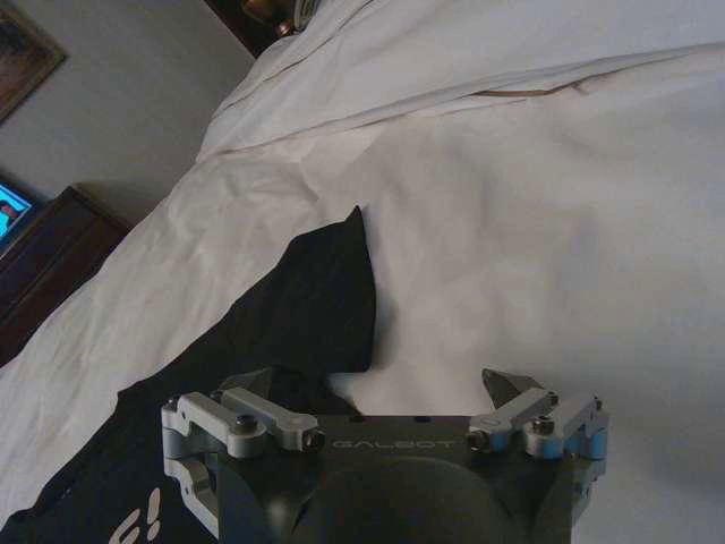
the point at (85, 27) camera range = 2.87 m
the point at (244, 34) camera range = 3.22 m
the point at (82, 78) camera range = 2.91 m
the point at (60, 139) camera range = 2.93 m
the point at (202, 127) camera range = 3.29 m
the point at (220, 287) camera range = 0.58 m
